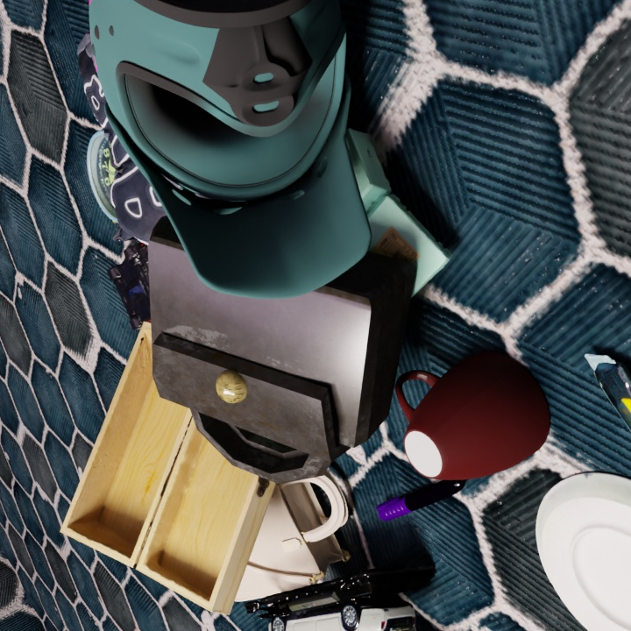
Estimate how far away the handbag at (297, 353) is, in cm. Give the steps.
Edge pixels: (151, 351), (400, 351)
Real size parallel to the image plane ≈ 19.1 cm
Size in pixels = 400 − 151 = 249 px
Focal length ≈ 800 px
Distance from the camera = focal length × real size / size in pixels = 800 × 19.1 / 249 = 61.4 cm
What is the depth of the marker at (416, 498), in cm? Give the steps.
Edge pixels: (378, 515), (465, 481)
Real size parallel to the image plane ≈ 8.4 cm
Size in pixels = √((465 − 378)² + (515 − 481)²) = 93 px
Distance from the camera = focal length × real size / size in pixels = 800 × 8.4 / 93 = 72.3 cm
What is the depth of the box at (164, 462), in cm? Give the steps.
Edge pixels: (150, 325), (67, 536)
Real size parallel to the image plane ≈ 23.4 cm
Size in pixels = √((150 − 67)² + (536 − 325)²) = 227 px
Distance from the camera = focal length × real size / size in pixels = 800 × 23.4 / 227 = 82.5 cm
